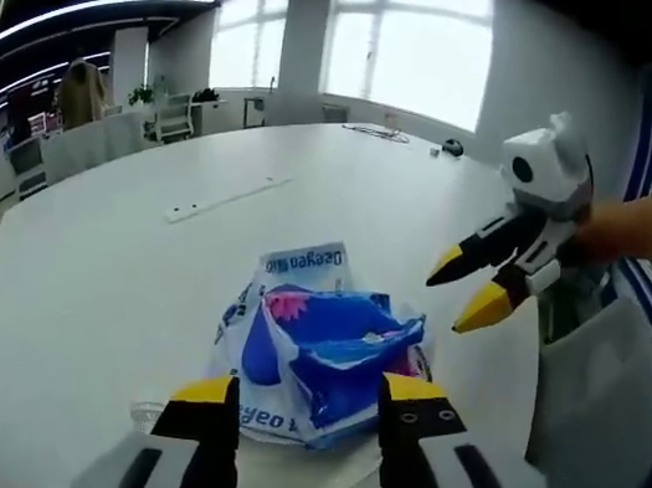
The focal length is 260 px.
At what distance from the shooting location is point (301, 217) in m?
0.443

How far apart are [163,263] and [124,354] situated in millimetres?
142

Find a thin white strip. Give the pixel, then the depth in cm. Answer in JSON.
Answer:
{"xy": [227, 198], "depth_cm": 47.2}

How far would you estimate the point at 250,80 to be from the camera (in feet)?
10.256

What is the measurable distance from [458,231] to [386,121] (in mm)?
1585

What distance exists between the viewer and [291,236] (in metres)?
0.391

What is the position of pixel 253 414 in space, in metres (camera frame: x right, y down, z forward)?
(-0.047, 0.113, 0.142)

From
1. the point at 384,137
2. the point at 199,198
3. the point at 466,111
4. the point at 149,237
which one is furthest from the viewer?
the point at 466,111

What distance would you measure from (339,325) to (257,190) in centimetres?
39.8

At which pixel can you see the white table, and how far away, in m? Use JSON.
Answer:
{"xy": [91, 278], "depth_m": 0.242}

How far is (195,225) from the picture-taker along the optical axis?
37.8 centimetres

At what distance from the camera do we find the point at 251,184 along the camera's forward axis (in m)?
0.537

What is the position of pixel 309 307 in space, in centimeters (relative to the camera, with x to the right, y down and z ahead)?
(-1.2, 4.6, 18.5)

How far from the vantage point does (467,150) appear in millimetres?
2028

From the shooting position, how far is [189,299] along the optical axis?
0.256 metres

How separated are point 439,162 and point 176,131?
2.937 m

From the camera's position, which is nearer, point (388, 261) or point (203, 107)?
point (388, 261)

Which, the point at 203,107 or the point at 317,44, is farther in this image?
the point at 203,107

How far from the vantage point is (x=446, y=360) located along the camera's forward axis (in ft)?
0.789
